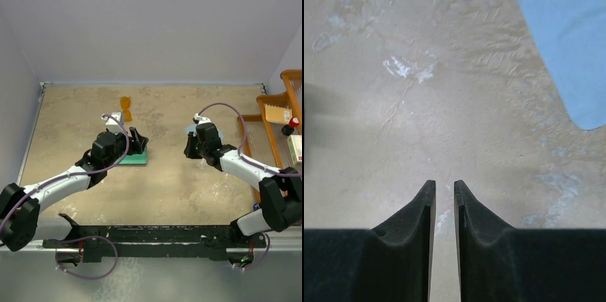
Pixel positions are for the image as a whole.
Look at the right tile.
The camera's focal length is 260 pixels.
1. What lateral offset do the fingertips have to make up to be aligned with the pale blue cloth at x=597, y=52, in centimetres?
right 10 cm
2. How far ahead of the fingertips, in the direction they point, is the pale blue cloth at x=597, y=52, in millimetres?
81 mm
